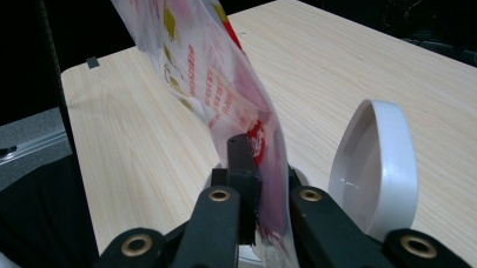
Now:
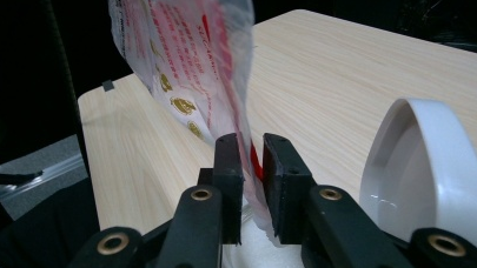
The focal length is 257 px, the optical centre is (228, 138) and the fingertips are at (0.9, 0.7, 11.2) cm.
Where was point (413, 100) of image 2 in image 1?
[376, 102]
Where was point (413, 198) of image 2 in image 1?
[371, 181]
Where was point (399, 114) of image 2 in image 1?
[364, 113]
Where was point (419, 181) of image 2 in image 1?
[377, 168]
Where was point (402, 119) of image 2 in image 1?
[366, 117]
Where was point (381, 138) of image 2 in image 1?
[349, 132]
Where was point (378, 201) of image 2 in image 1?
[344, 184]
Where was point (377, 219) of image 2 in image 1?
[342, 199]
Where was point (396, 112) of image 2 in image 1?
[362, 111]
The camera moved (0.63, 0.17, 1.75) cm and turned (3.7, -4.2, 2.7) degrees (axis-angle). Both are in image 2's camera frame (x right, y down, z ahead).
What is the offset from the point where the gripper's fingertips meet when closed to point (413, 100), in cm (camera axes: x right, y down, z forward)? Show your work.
Same point in image 1: (376, 102)
Lens distortion: small
Without the rotation = (376, 102) rotated by (-3.7, 4.2, -2.7) degrees = (399, 110)
Shift in x = 399 − 413 = -14 px
Pixels from centre = 399 − 228 = 171 px
Depth = (focal length × move right − pixels from centre × move ahead) / shift = (257 × 0.63 − 171 × 1.75) / (-14) = (161.91 − 299.25) / (-14) = -137.34 / (-14) = 9.8 cm
Right of the camera ≈ 7.2 cm
Down from the camera ≈ -1.5 cm
Offset = (right, down, depth) − fingertips = (7.2, -1.5, 9.8) − (0.9, 0.7, 11.2) = (6.3, -2.2, -1.4) cm
If I closed now, would that point be between the fingertips? no
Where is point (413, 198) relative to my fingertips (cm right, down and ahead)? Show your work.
Same point in image 1: (371, 181)
Lens distortion: small
Without the rotation = (371, 181) rotated by (-3.7, 4.2, -2.7) degrees = (401, 193)
Shift in x = 401 − 413 = -12 px
Pixels from centre = 401 − 228 = 173 px
Depth = (focal length × move right − pixels from centre × move ahead) / shift = (257 × 0.63 − 173 × 1.75) / (-12) = (161.91 − 302.75) / (-12) = -140.84 / (-12) = 11.7 cm
Right of the camera = (x − centre x) × depth / focal length = (413 − 228) × 11.7 / 257 = 8.4 cm
Down from the camera = (y − centre y) × depth / focal length = (198 − 138) × 11.7 / 257 = 2.7 cm
Offset = (right, down, depth) − fingertips = (8.4, 2.7, 11.7) − (0.9, 0.7, 11.2) = (7.5, 2.0, 0.5) cm
If I closed now, would that point be between the fingertips? no
